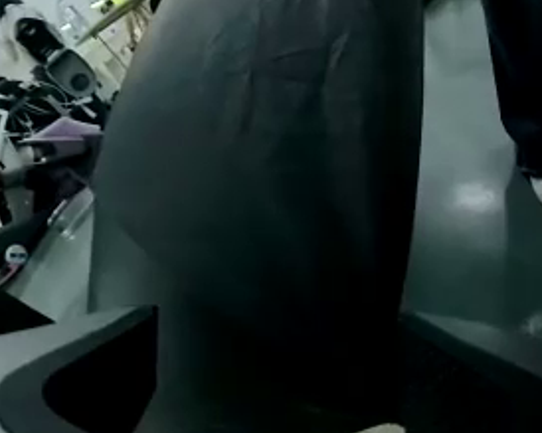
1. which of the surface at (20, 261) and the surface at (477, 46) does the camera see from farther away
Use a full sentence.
Between the surface at (20, 261) and the surface at (477, 46), the more distant from the lens is the surface at (20, 261).
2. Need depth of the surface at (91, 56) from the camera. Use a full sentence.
In camera coordinates, the surface at (91, 56) has a depth of 312.6 cm.
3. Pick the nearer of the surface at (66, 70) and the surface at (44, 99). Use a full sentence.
Checking the surface at (66, 70) against the surface at (44, 99), the one with less depth is the surface at (44, 99).
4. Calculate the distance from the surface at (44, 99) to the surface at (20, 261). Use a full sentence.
In the real scene, the surface at (44, 99) and the surface at (20, 261) are separated by 93.3 cm, point to point.
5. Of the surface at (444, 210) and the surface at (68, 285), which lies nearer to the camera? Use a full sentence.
In the depth comparison of the surface at (444, 210) and the surface at (68, 285), the closer one is the surface at (444, 210).
